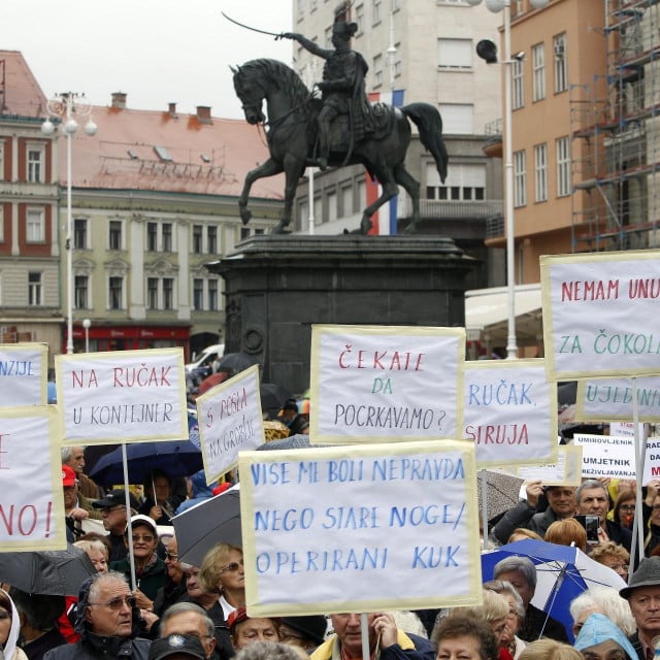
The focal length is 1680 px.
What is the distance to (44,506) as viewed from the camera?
7320mm

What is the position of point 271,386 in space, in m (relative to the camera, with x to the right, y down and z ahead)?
(-0.82, 0.79, 23.59)

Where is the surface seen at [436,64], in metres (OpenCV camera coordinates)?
(4.24, -10.55, 66.88)

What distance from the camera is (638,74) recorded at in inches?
1779

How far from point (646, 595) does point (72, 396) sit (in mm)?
4678

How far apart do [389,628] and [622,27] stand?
41.6 meters

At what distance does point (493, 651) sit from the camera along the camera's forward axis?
5816 mm

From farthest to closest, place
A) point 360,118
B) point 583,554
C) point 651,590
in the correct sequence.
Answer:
point 360,118
point 583,554
point 651,590

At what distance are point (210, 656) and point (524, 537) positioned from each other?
2593mm

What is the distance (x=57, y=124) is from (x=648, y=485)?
2806 inches

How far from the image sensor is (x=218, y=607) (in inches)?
314

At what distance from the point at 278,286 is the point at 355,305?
4.32ft

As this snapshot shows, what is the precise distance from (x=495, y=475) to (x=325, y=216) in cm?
5625

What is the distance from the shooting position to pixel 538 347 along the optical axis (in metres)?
50.0

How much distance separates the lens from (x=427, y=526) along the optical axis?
5863mm

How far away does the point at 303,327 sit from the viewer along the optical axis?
27156 millimetres

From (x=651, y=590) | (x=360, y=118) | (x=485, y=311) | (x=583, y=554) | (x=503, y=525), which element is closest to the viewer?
(x=651, y=590)

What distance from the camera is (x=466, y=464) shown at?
590 centimetres

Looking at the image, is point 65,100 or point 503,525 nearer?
point 503,525

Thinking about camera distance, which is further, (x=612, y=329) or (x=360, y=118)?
(x=360, y=118)

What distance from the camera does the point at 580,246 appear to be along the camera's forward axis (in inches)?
1905

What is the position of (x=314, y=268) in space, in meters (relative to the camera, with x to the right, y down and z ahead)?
(-0.26, -1.00, 27.34)

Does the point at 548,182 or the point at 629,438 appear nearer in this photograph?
the point at 629,438
